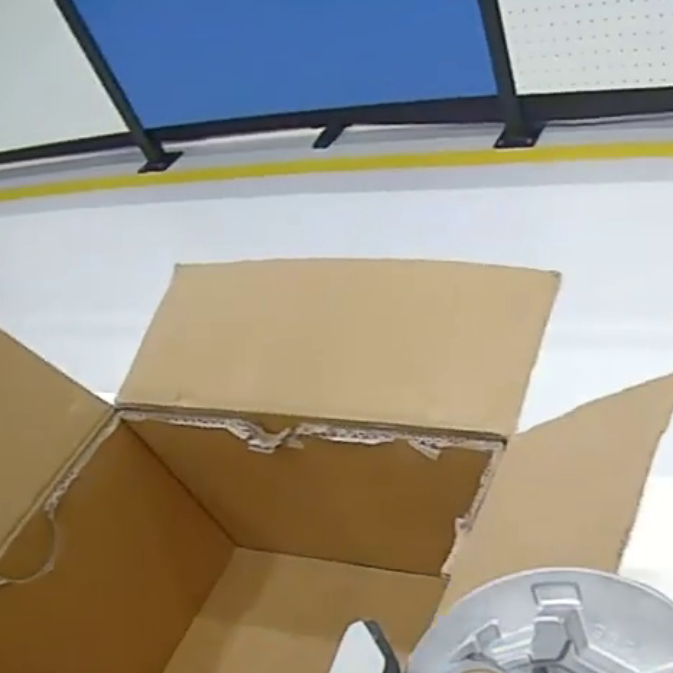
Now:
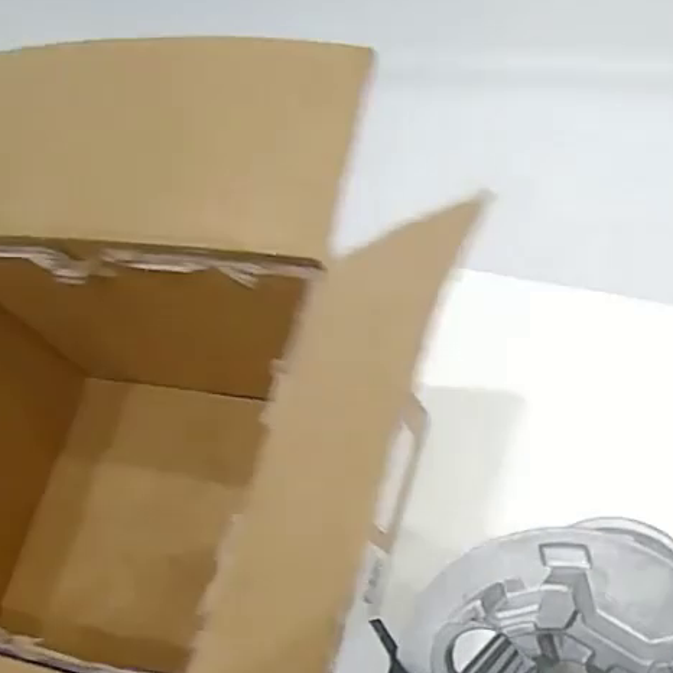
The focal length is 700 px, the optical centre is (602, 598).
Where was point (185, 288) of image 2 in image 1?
[363, 457]
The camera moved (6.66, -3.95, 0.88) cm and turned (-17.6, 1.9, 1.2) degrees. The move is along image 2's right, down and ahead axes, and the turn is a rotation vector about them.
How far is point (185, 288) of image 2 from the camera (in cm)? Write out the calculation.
Match in image 1: (363, 457)
Lens distortion: too large to triangulate
Depth by eye: about 39.1 cm
